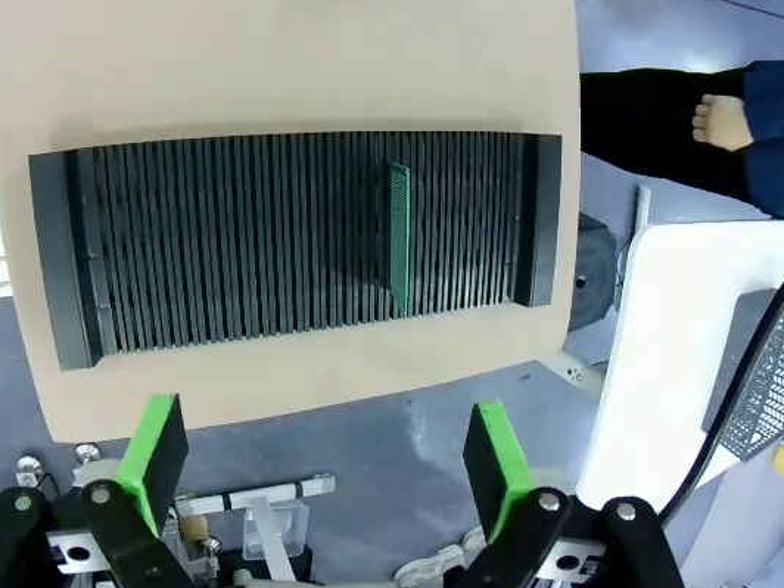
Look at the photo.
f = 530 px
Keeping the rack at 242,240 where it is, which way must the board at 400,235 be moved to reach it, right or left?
left
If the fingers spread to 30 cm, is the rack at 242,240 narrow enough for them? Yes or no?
yes
